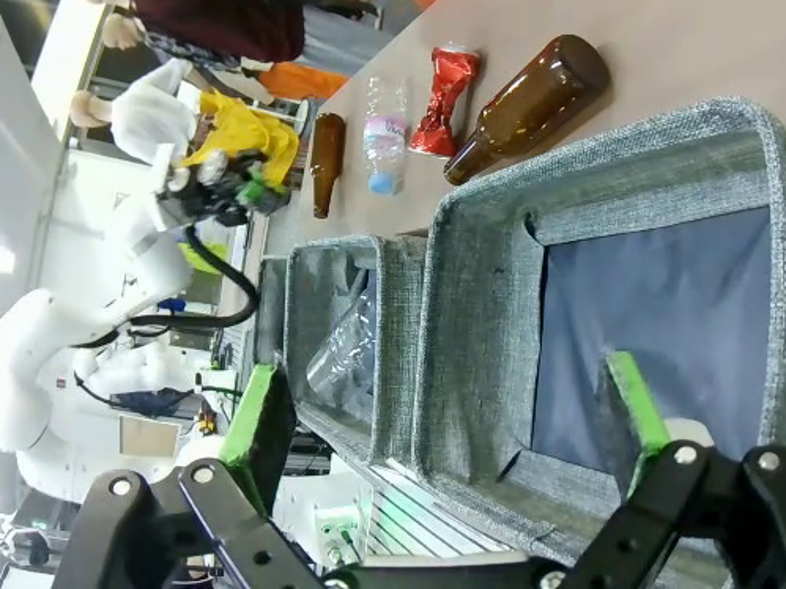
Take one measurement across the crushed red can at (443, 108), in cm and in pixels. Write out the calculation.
Physical size ≈ 11.7 cm
Endpoints: (432, 154), (459, 47)
Size in the image = √((459 − 432)² + (154 − 47)²) = 110 px
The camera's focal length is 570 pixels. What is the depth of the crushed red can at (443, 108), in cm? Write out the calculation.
Distance = focal length × physical size ÷ size in the image = 570 × 11.7 ÷ 110 = 60.6 cm
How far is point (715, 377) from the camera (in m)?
0.279
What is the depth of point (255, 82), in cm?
275.0
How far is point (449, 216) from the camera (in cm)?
43.2
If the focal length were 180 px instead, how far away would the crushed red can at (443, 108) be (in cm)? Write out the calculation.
Distance = focal length × physical size ÷ size in the image = 180 × 11.7 ÷ 110 = 19.1 cm
